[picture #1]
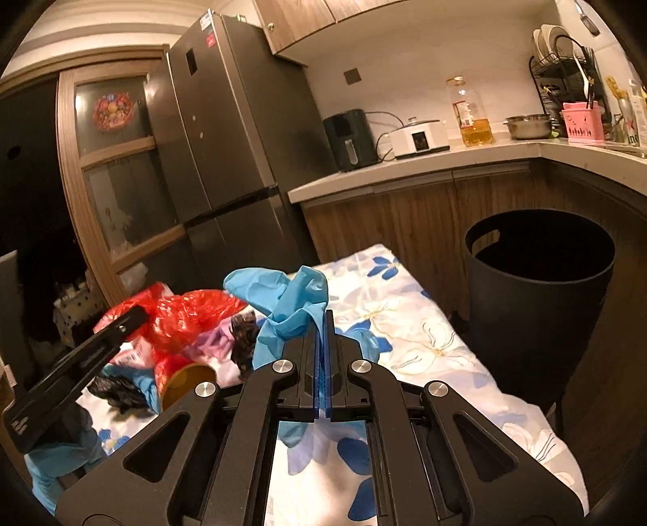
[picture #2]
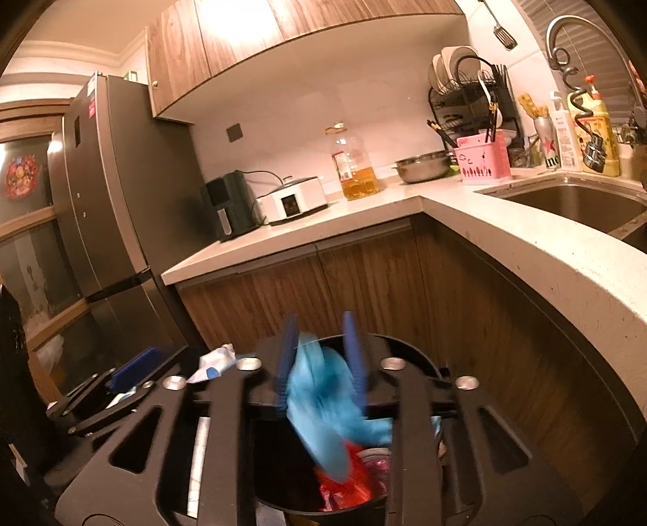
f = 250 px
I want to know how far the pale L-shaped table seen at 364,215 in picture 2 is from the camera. 68.1 cm
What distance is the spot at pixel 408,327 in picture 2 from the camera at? 79.8 cm
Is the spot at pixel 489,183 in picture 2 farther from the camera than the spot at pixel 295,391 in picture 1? Yes
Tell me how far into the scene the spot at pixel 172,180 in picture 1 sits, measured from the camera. 114.6 cm
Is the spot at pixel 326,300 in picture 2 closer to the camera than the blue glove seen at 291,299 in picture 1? No
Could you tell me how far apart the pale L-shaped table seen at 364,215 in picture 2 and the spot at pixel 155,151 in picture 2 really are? 100.8 cm
